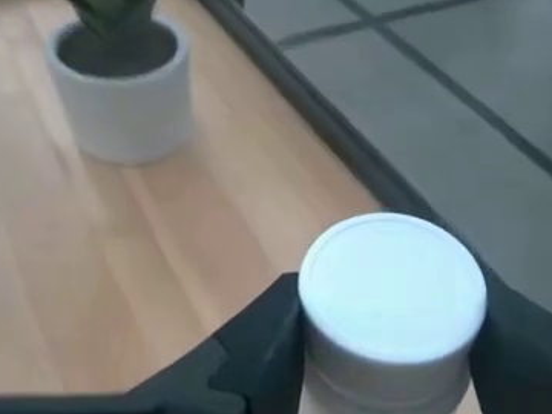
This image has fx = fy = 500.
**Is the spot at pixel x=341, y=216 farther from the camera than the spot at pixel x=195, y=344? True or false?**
true

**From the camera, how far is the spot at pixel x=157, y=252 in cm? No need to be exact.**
34 centimeters.

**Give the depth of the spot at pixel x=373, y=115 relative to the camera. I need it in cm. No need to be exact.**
That's 186 centimeters.

